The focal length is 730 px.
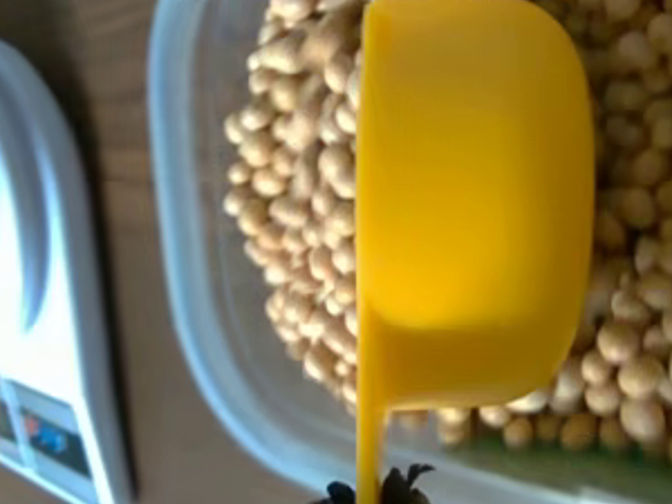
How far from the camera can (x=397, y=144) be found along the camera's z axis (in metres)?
0.098

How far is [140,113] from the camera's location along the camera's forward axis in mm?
286

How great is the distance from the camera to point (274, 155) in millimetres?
157

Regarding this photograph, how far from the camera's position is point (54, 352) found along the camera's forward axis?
1.041 feet

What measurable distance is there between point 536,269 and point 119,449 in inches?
10.78

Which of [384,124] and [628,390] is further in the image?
[628,390]

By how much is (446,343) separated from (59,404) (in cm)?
27.4

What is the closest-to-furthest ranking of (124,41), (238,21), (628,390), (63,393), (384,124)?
(384,124) → (628,390) → (238,21) → (124,41) → (63,393)

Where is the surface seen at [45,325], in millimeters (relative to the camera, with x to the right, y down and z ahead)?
(-126, 32, 316)

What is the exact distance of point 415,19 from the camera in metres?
0.103

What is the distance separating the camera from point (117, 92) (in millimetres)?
294

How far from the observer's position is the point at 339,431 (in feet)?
0.490

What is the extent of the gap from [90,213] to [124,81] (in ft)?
0.202

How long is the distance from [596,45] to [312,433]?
3.59 inches

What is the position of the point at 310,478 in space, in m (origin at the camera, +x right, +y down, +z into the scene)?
(-0.005, 0.046, 0.146)

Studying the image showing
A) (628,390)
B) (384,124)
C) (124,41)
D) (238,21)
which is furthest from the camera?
(124,41)

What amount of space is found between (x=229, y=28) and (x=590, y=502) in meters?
0.114

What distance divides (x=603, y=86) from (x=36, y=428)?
1.054ft

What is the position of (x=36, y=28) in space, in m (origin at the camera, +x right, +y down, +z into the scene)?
(-0.131, -0.098, 0.327)

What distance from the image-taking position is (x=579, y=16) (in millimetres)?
122

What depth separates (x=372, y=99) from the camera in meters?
0.098

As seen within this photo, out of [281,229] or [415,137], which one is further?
[281,229]

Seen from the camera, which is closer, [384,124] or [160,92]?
[384,124]
